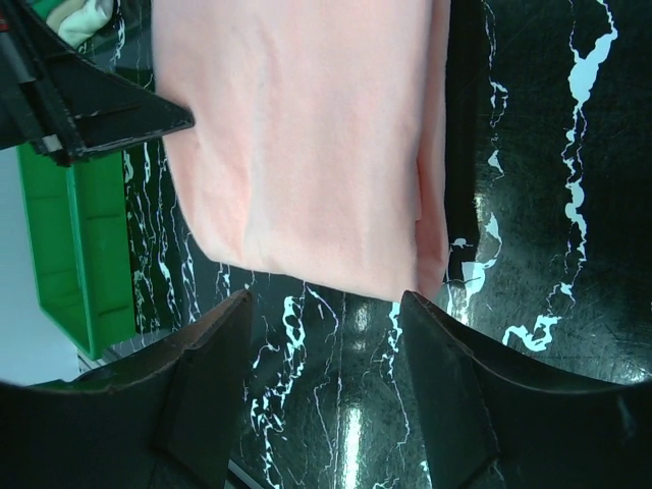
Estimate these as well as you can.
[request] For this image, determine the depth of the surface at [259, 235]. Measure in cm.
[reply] Around 27.6 centimetres.
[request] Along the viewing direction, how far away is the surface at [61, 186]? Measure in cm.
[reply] 63.3 centimetres.
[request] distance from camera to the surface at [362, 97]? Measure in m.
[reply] Approximately 0.211 metres.
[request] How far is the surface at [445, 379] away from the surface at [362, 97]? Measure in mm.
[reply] Close to 161 millimetres.
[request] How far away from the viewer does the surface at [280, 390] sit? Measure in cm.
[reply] Roughly 35.2 centimetres from the viewpoint.
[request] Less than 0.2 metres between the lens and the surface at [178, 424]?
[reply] yes
